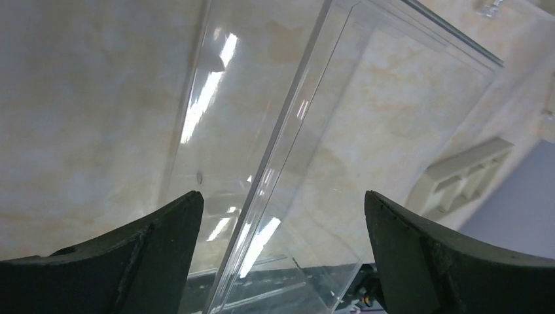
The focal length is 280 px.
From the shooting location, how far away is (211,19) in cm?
16.8

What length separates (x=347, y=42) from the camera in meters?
0.228

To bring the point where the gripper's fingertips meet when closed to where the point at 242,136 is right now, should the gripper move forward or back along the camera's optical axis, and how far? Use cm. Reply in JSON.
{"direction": "forward", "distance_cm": 7.9}

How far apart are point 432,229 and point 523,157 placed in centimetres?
82.6

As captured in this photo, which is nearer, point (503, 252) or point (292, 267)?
point (503, 252)

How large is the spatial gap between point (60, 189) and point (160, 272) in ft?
0.441

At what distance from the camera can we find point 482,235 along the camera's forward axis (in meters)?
0.785

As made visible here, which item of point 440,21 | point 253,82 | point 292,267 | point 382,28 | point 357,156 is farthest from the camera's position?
point 292,267

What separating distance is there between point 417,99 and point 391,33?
0.107 meters

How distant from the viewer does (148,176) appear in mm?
206

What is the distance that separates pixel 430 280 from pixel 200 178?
18.8 cm

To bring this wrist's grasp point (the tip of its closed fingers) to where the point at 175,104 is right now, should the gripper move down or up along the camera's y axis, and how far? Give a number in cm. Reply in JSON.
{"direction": "up", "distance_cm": 5.4}

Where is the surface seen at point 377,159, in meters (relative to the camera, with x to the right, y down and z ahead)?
(0.119, 0.004, 0.352)

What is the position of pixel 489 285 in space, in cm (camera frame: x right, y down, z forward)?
(4.2, 2.6, 5.7)

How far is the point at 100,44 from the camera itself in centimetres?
14.8

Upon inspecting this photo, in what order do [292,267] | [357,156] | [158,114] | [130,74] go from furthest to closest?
[292,267] > [357,156] > [158,114] > [130,74]

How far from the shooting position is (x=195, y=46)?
17.2 cm

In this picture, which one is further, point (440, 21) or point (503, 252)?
point (440, 21)

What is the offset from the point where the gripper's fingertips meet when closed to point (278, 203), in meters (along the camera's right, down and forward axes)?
(-0.004, 0.030, 0.153)

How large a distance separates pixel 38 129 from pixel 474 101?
0.481 meters

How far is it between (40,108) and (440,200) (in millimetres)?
587

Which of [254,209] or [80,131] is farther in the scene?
[254,209]

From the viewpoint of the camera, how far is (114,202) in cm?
20.4

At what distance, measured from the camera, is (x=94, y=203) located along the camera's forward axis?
7.72 inches

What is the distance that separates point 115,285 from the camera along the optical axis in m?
0.069

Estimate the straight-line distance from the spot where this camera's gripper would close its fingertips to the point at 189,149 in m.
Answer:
0.096

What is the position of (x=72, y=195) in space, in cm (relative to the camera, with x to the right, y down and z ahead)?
(-13.9, 2.6, 18.5)
